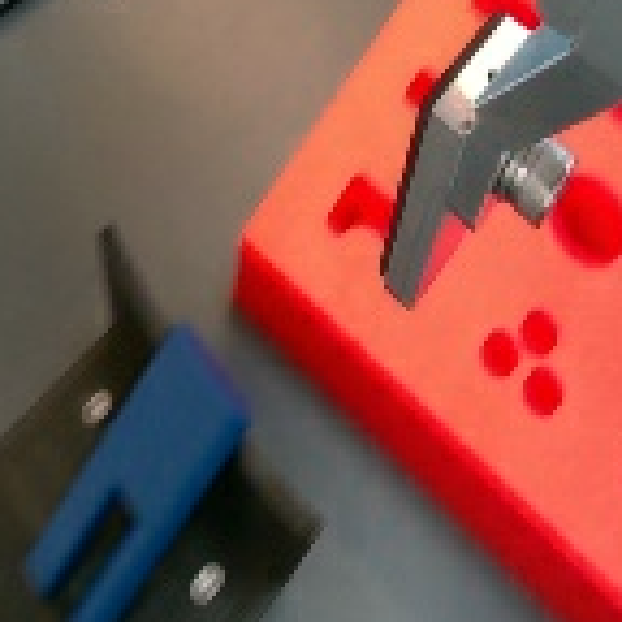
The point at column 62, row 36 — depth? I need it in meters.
Close to 0.376 m.

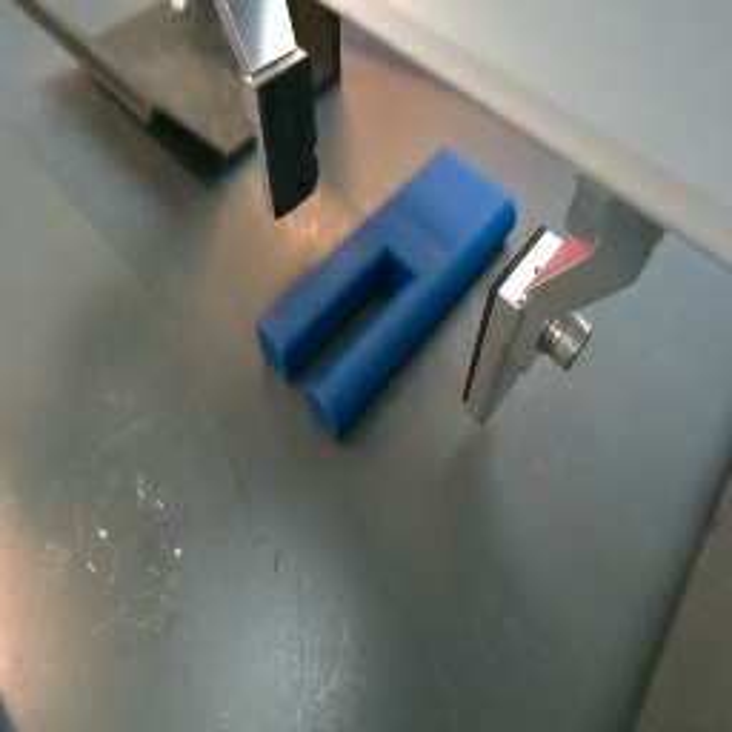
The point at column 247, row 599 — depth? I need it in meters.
Close to 0.125 m.

